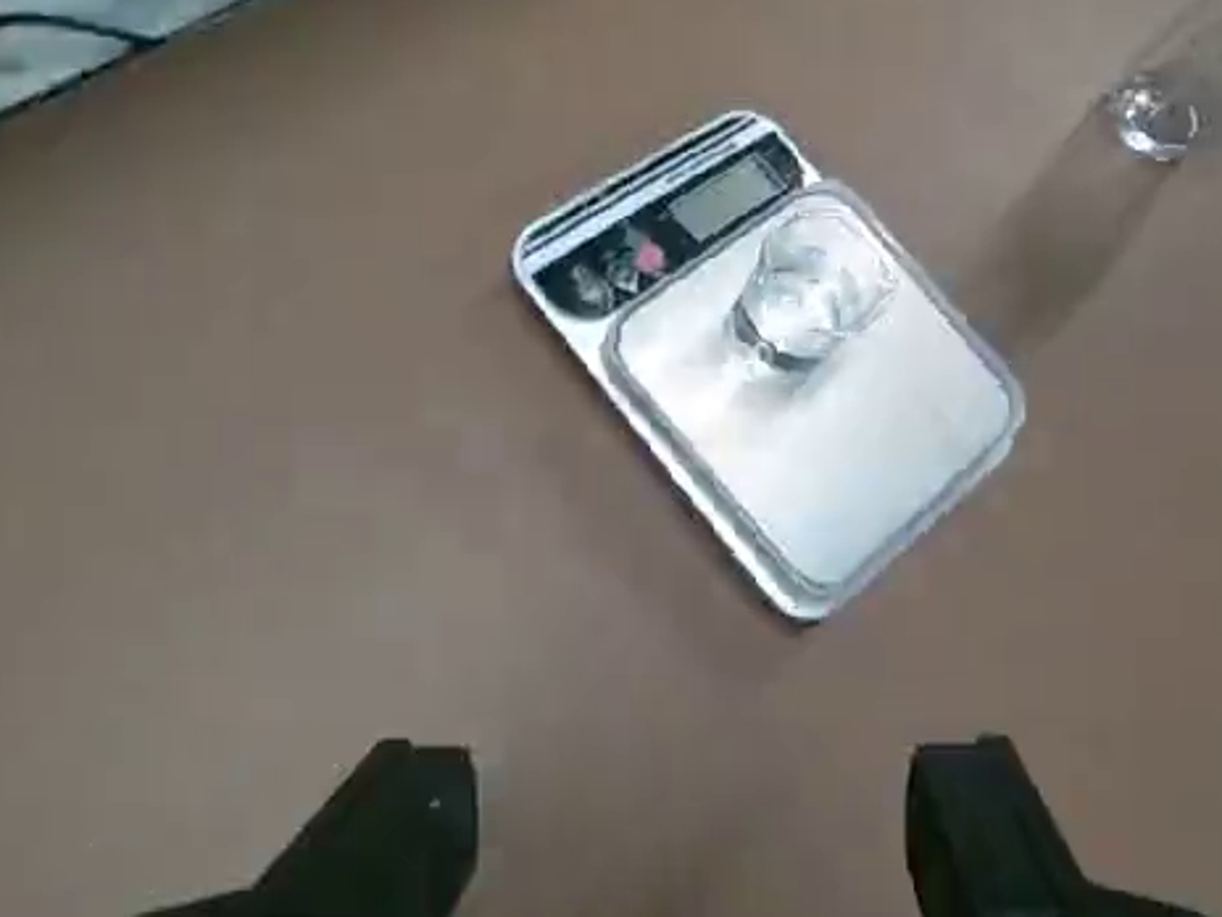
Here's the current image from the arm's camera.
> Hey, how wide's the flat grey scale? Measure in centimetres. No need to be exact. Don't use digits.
twenty-one centimetres
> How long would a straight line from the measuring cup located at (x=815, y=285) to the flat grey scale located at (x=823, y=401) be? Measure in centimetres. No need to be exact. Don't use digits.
five centimetres
